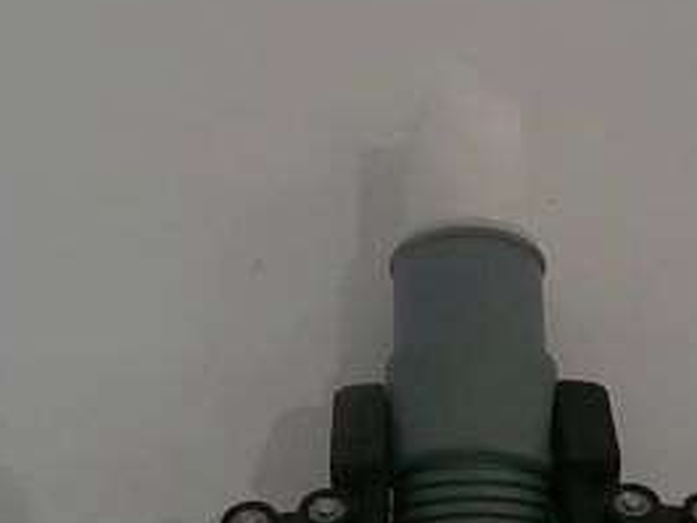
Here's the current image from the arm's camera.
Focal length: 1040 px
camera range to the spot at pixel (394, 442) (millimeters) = 152
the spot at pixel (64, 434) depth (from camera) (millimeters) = 190
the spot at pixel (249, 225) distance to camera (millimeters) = 206
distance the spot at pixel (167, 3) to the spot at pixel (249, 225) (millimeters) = 60
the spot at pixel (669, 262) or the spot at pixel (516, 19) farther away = spot at pixel (516, 19)
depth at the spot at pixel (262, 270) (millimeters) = 201
